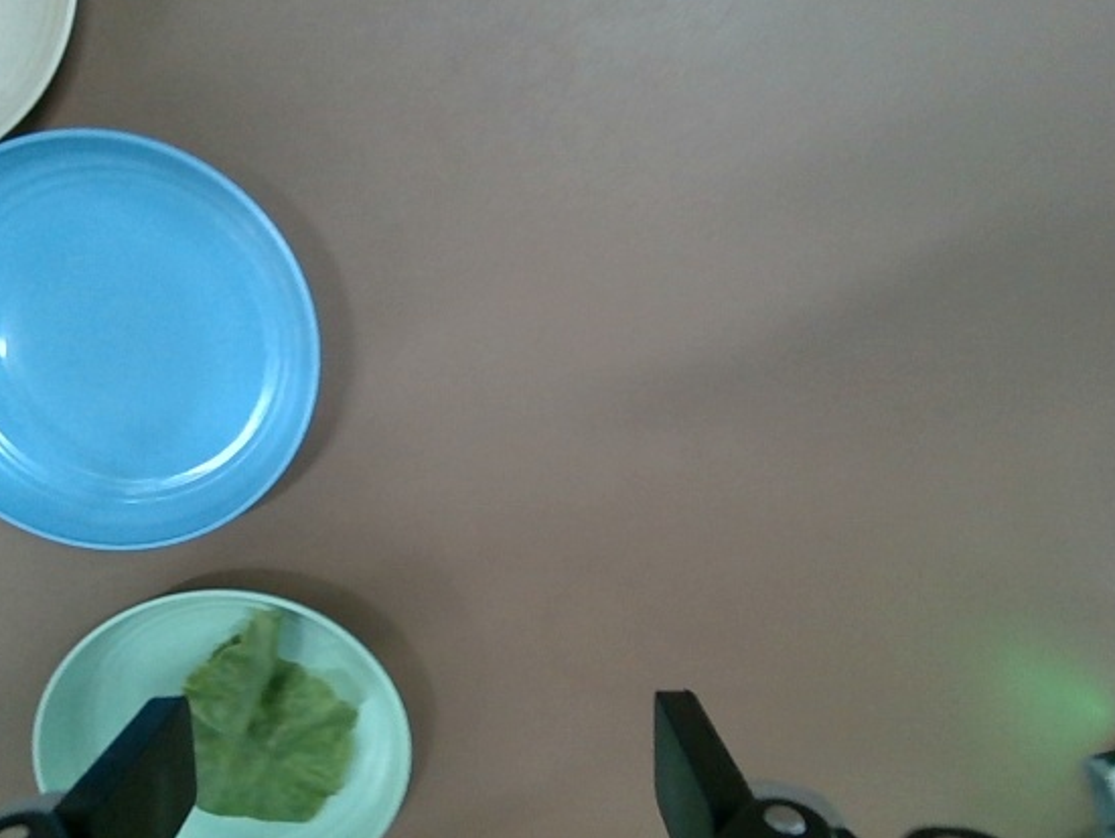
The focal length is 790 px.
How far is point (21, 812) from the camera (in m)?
0.108
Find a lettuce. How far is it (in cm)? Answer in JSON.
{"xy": [270, 725], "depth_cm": 43.3}
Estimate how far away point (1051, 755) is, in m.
0.493
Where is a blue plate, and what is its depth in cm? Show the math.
Position in the image: (100, 335)
Endpoints: (99, 130), (99, 548)
Size in pixels = 548 − 130 = 418 px
Physical size ≈ 19.7 cm
Distance = focal length × physical size ÷ size in pixels = 790 × 19.7 ÷ 418 = 37.2 cm
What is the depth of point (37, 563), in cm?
41.3
